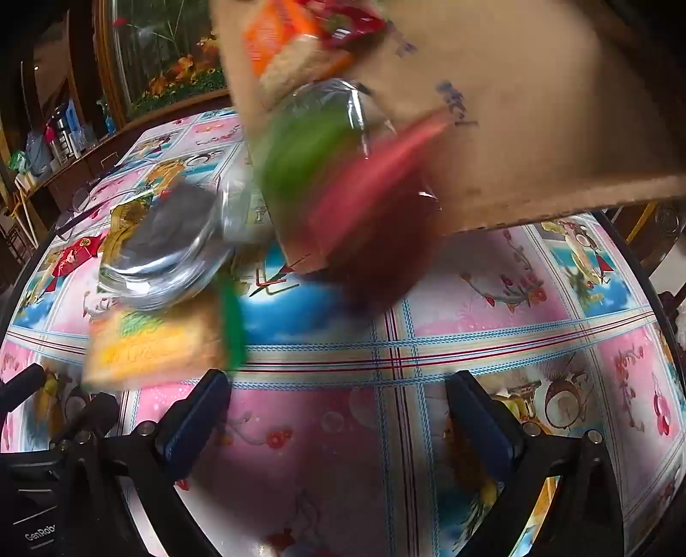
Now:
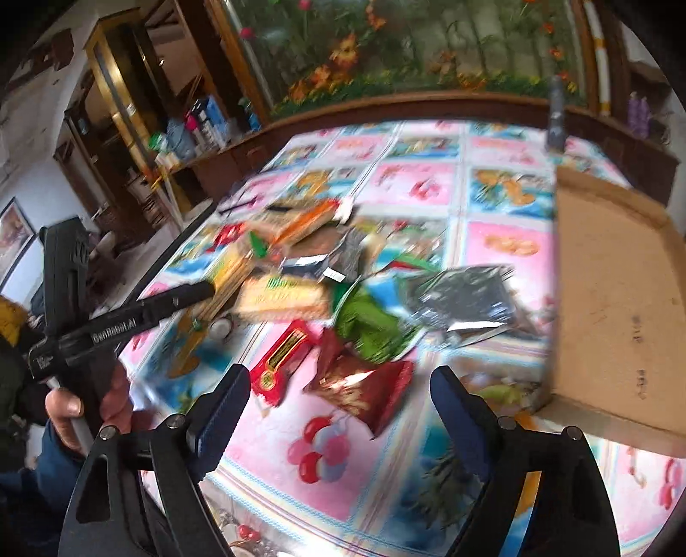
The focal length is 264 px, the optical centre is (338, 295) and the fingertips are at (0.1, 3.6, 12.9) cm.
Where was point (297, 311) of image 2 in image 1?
[172, 369]
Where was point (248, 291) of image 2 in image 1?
[97, 344]
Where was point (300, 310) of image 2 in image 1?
[176, 367]
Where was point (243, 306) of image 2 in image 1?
[93, 371]
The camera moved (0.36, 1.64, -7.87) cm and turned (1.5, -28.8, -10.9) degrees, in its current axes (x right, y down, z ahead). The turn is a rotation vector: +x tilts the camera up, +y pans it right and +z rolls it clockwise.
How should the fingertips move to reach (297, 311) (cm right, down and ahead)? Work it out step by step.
Match in image 1: (172, 369)
Lens distortion: too large to triangulate
Depth by eye ~ 19.9 cm
Right of the camera = (x - centre x) * depth / focal length = (297 - 338) * 19.9 / 264 = -3.1 cm
Down from the camera = (y - centre y) * depth / focal length = (311 - 295) * 19.9 / 264 = 1.2 cm
Offset = (right, down, depth) - fingertips = (-3.1, 1.2, 19.9) - (0.1, 3.6, 12.9) = (-3.2, -2.4, 7.0) cm
Between the fingers? no
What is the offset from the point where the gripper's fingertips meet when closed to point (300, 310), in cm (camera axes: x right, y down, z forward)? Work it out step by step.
Match in image 1: (176, 367)
Lens distortion: too large to triangulate
Depth by eye ~ 19.9 cm
Right of the camera = (x - centre x) * depth / focal length = (300 - 338) * 19.9 / 264 = -2.9 cm
Down from the camera = (y - centre y) * depth / focal length = (310 - 295) * 19.9 / 264 = 1.1 cm
Offset = (right, down, depth) - fingertips = (-2.9, 1.1, 19.9) - (0.1, 3.6, 12.9) = (-3.0, -2.5, 7.0) cm
Between the fingers? no
